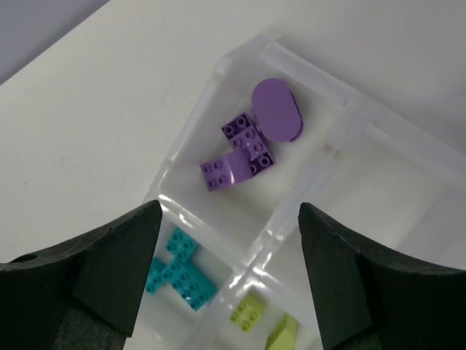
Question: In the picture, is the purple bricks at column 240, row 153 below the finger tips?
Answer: no

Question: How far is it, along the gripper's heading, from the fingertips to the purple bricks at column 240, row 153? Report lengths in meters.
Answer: around 0.121 meters

